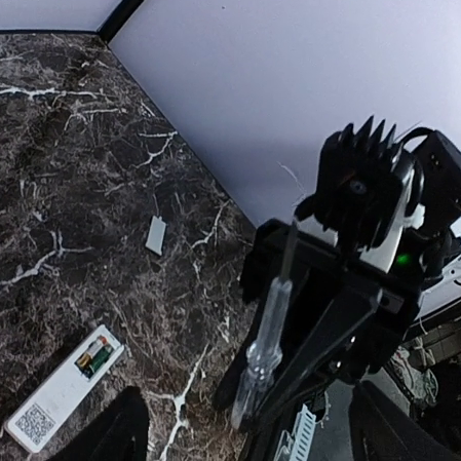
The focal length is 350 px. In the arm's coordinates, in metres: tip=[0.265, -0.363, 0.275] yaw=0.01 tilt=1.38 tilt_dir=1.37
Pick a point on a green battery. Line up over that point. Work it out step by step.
Green battery: at (105, 352)
Spot straight below the gripper: (28, 447)
Offset right in the image ≈ 0.049 m
Offset up in the image ≈ 0.116 m
Image right, in the arm's axes = (cos(yaw), sin(yaw)) = (cos(0.01), sin(0.01)) = (1.000, 0.010)
Image up, in the arm's axes = (-sin(yaw), cos(yaw)) = (-0.010, 1.000)
Move = offset right × image right + offset up × image up = 0.049 × (1.000, 0.010) + 0.116 × (-0.010, 1.000) = (0.048, 0.116) m
New position = tip + move = (0.265, -0.363) + (0.048, 0.116) = (0.313, -0.247) m
Length of the move = √(0.048² + 0.116²) = 0.126 m
Lined up already (within 0.02 m)? 0.126 ≥ 0.02, so no
